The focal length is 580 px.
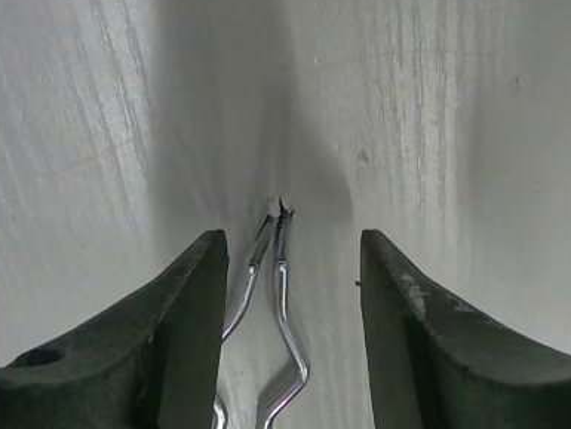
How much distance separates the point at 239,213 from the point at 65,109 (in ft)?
0.166

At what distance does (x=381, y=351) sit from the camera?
0.352 ft

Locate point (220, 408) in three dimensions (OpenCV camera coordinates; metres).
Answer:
(-0.020, 0.060, 0.183)

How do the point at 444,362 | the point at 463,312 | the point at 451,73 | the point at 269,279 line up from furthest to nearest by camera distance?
1. the point at 269,279
2. the point at 451,73
3. the point at 463,312
4. the point at 444,362

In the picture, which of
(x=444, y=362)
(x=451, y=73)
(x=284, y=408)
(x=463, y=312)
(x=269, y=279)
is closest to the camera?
(x=444, y=362)

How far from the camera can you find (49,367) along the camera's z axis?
7.0 cm

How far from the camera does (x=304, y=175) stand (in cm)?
15.1

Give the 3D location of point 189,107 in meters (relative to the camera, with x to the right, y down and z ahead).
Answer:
(-0.024, -0.026, 0.141)

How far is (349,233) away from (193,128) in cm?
5.1

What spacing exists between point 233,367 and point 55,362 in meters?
0.109

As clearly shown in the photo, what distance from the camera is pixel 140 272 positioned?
161 mm

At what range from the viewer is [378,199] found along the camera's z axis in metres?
0.156

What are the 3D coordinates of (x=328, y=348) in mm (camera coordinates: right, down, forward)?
(13, 40, 177)

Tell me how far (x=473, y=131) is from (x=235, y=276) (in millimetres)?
76

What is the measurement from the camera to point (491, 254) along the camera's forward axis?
16.6 centimetres

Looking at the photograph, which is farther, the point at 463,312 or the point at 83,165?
the point at 83,165

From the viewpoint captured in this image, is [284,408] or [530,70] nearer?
[530,70]

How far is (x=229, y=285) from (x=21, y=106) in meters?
0.071

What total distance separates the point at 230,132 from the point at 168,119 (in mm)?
16

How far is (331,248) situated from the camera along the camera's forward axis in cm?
16.2

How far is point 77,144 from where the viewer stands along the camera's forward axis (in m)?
0.144

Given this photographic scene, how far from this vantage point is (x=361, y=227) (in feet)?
0.523

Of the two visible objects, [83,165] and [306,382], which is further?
[306,382]
